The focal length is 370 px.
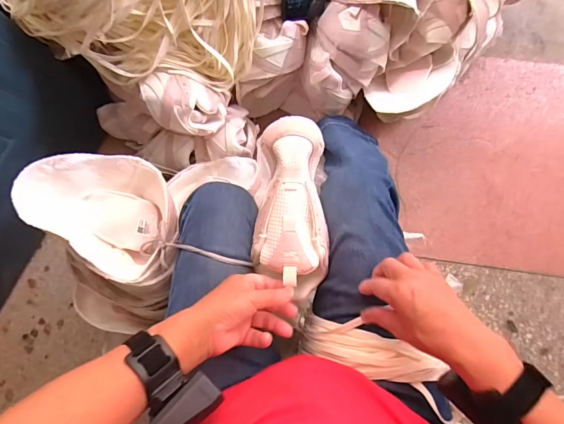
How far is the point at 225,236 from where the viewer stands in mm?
456

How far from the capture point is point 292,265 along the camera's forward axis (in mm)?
431

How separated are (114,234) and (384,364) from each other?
0.404m

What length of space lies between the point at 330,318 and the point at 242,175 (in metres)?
0.334

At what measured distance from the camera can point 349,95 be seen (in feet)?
2.449

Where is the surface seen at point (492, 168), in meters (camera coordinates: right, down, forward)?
(0.499, -0.102, 0.878)

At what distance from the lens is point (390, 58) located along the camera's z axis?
0.741 meters

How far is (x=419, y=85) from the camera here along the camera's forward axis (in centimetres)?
71.7

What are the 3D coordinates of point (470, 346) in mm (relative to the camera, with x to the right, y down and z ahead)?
(164, 116, 316)

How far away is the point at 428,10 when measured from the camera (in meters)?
0.671

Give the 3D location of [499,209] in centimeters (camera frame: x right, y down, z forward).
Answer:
(51.4, -0.4, 87.3)

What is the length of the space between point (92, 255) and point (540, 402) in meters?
0.526

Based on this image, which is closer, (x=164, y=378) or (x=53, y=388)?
(x=53, y=388)

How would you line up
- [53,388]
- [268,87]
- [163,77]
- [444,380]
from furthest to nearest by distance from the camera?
1. [268,87]
2. [163,77]
3. [444,380]
4. [53,388]

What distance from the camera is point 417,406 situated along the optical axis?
40.1cm

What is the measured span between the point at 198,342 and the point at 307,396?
0.113 metres

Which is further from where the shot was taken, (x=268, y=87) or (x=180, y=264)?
(x=268, y=87)

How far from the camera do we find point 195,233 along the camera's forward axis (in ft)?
1.517

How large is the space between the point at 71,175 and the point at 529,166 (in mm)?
947

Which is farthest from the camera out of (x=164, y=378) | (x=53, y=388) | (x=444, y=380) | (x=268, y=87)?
(x=268, y=87)

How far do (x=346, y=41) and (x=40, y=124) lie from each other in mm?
606

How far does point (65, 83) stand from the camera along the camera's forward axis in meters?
0.786

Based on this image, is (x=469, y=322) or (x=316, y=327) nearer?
(x=469, y=322)
